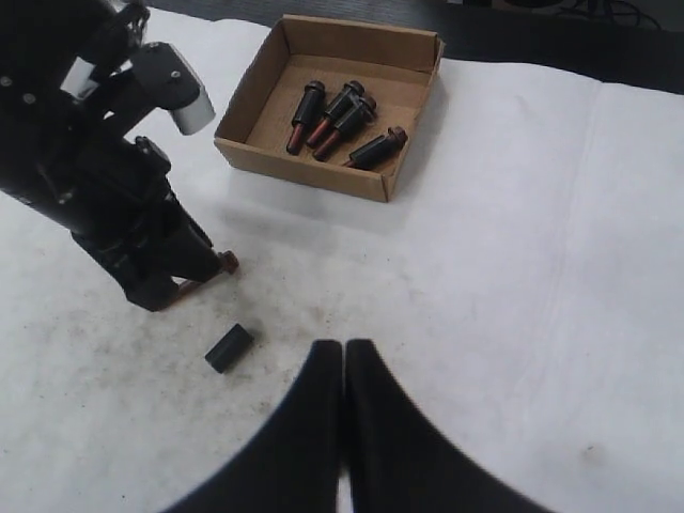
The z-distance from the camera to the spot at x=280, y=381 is 0.375 m.
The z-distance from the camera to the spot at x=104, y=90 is 0.284 m.
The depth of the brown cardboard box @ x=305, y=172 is 0.429 m.
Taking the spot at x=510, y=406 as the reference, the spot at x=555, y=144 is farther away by 0.085 m.
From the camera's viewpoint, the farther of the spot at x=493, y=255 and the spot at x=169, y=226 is the spot at x=493, y=255.
